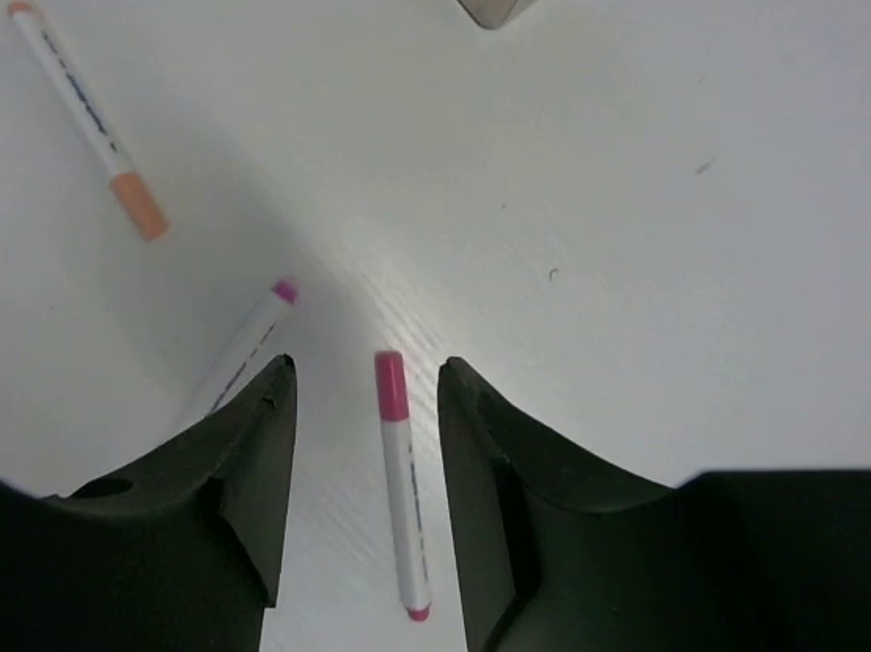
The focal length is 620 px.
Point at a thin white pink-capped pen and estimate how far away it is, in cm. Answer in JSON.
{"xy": [390, 380], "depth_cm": 28.3}
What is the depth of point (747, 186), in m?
0.308
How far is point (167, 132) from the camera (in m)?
0.286
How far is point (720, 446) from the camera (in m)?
0.302
